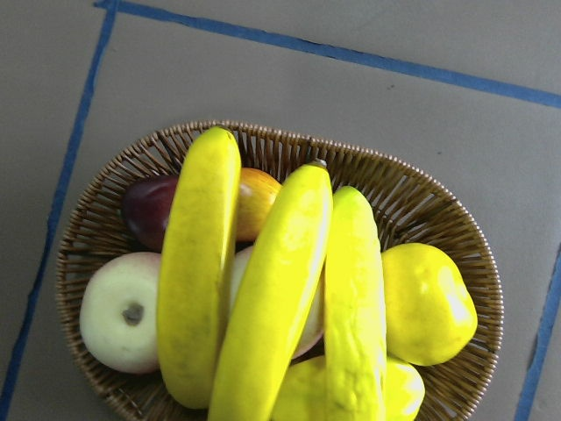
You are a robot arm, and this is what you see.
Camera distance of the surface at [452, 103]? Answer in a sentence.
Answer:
In this image, the depth of the surface at [452, 103] is roughly 30.5 centimeters.
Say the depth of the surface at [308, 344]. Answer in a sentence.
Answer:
From the lens, the surface at [308, 344] is about 18.6 centimeters away.
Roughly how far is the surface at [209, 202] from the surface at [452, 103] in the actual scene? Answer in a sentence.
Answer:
Measured point to point, the surface at [209, 202] and the surface at [452, 103] are 21.6 centimeters apart.
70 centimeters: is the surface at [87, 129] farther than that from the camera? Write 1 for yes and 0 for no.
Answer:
0
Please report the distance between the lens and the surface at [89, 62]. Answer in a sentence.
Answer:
The camera's distance to the surface at [89, 62] comes out to 32.8 centimeters.
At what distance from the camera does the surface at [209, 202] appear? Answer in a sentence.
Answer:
The camera's distance to the surface at [209, 202] comes out to 18.5 centimeters.
